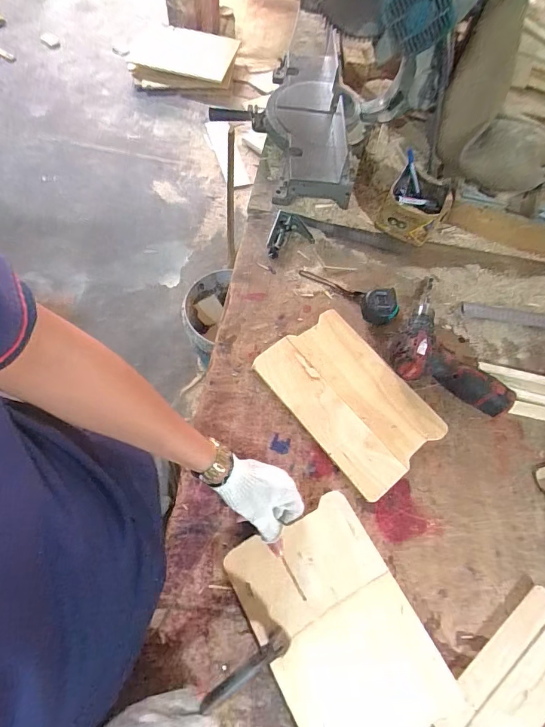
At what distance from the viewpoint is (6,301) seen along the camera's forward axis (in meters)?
0.283

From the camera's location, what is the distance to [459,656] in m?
0.505

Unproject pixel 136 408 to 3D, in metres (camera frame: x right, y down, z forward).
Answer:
(-0.140, 0.046, 0.407)

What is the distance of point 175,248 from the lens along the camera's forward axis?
158.4 centimetres

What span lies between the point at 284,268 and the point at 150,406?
0.417 metres

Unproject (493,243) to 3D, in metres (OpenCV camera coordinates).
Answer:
(0.436, -0.236, 0.781)

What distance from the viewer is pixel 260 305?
2.316ft

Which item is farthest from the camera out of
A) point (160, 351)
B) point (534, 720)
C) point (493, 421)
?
point (160, 351)

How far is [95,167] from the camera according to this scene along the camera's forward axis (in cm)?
177.9

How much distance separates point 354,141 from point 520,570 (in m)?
0.792

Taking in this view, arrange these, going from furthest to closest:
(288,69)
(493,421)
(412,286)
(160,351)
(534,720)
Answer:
(160,351) > (288,69) > (412,286) > (493,421) > (534,720)

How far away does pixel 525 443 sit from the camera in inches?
24.71

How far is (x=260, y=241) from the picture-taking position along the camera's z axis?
75.0 cm

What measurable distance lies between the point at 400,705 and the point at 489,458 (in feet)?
1.149

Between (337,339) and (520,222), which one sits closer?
(337,339)

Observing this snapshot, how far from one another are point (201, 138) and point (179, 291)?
75.8cm

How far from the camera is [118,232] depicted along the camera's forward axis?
1656 mm

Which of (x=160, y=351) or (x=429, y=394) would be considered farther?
(x=160, y=351)

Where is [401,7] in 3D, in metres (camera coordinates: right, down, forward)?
(0.170, -0.468, 0.520)

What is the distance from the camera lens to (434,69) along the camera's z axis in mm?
677

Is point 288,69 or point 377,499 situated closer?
point 377,499

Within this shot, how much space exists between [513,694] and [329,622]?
23.5 centimetres

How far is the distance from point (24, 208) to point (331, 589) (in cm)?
188.8
